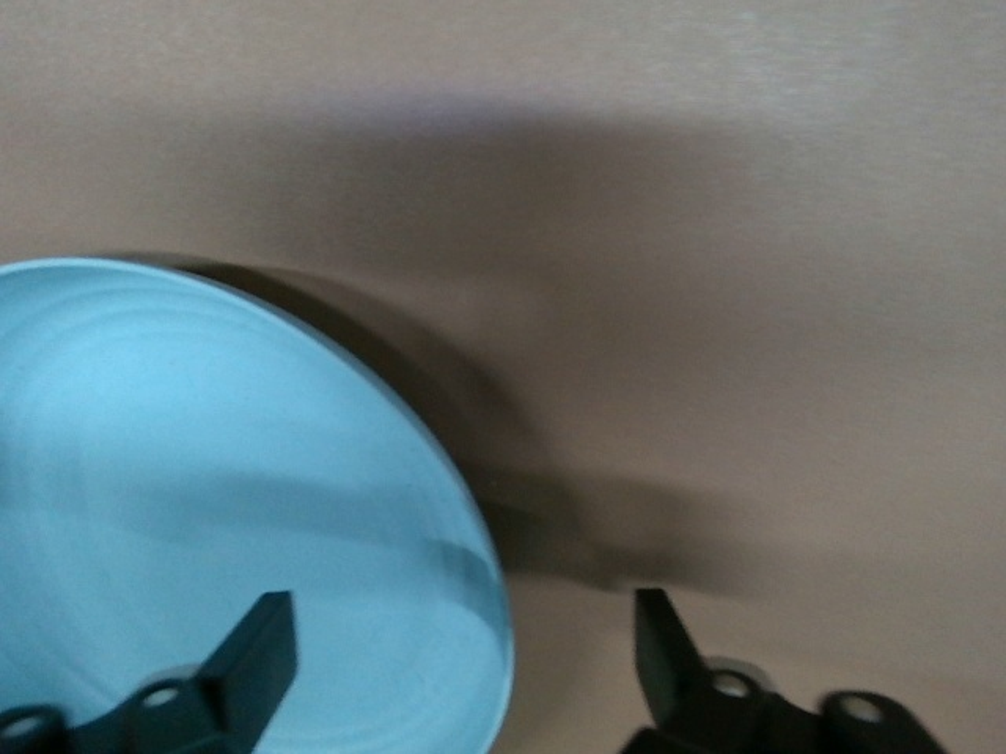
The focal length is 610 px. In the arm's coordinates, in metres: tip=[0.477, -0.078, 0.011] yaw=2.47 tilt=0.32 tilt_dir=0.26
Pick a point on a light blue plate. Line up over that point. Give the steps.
Light blue plate: pixel (205, 456)
Spot straight below the gripper: (476, 573)
Gap right in the image: about -0.085 m
Gap up in the image: about 0.027 m
Image right, in the arm's axes = (cos(yaw), sin(yaw)) = (cos(2.47), sin(2.47)) = (-0.783, 0.622)
Image up, in the arm's axes = (-sin(yaw), cos(yaw)) = (-0.622, -0.783)
Move = gap right * image right + gap up * image up = -0.085 * (-0.783, 0.622) + 0.027 * (-0.622, -0.783) = (0.050, -0.074) m
Target = tip + move = (0.477, -0.078) + (0.050, -0.074) = (0.527, -0.152) m
Distance to move = sqrt(0.050^2 + (-0.074)^2) = 0.089 m
Already lined up (within 0.02 m)? 0.089 >= 0.02, so no
